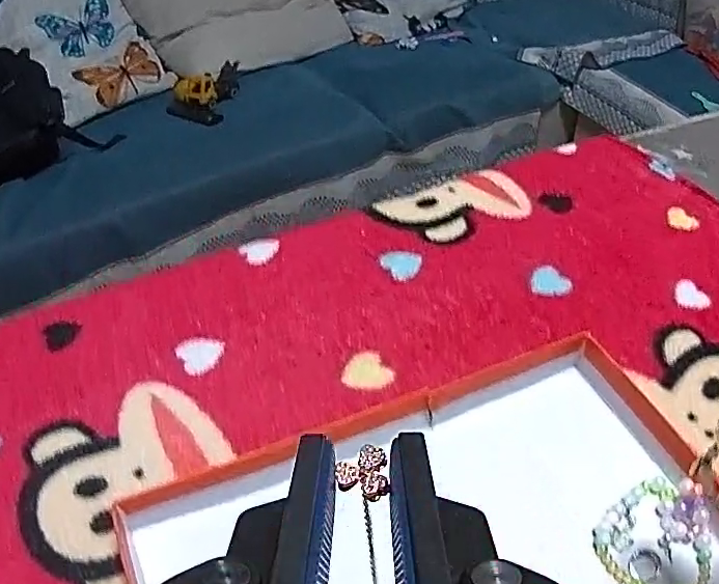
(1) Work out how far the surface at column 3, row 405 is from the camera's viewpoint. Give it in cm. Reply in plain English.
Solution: From the lens, the surface at column 3, row 405 is about 38.7 cm away.
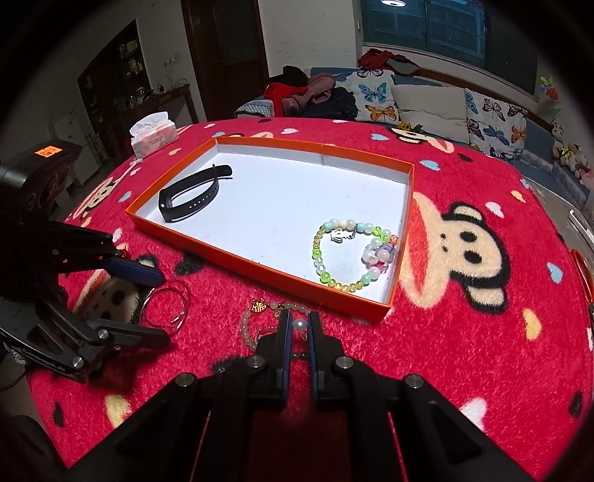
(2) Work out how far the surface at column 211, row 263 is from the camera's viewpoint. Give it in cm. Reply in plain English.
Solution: From the lens, the surface at column 211, row 263 is about 20.1 cm away.
